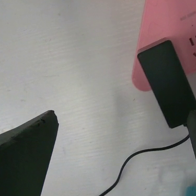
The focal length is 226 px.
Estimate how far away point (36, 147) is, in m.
0.115
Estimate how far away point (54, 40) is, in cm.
28.2
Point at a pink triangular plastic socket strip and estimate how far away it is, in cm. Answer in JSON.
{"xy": [174, 8], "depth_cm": 21.0}
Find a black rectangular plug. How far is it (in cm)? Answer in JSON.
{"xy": [169, 81], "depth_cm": 18.2}
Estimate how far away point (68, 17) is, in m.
0.276
